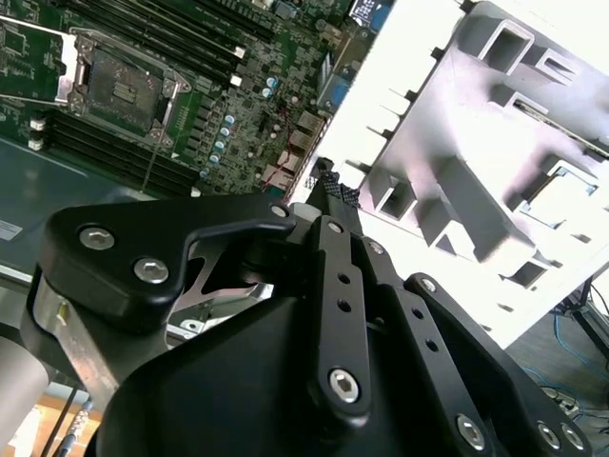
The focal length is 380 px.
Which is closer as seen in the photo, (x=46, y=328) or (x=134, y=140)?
(x=46, y=328)

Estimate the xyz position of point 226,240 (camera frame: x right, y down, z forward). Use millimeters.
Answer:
(-20, 4, 98)

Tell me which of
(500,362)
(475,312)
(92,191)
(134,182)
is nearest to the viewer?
(500,362)

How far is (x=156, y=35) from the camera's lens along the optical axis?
0.301 metres

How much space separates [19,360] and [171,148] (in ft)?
0.892

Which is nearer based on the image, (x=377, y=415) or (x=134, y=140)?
(x=377, y=415)

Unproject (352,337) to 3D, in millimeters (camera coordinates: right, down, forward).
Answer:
(10, 22, 76)

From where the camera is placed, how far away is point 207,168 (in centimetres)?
36.1

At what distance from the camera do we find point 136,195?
0.377 m

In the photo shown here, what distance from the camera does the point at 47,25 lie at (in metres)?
0.300

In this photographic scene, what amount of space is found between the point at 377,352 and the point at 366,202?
1.038 feet

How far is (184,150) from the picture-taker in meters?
0.352

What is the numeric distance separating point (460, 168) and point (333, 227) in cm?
26.9

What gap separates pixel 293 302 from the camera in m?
0.088

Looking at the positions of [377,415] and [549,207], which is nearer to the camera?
[377,415]

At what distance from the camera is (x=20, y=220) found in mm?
283

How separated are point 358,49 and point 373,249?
0.129 metres

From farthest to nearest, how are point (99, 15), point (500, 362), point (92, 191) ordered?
point (92, 191)
point (99, 15)
point (500, 362)

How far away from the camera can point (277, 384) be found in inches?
2.61

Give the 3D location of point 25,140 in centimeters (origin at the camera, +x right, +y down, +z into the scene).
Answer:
(-26.3, -8.2, 35.3)

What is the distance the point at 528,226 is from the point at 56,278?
1.433 ft

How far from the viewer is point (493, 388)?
88 mm

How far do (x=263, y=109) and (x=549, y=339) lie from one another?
5.993 ft
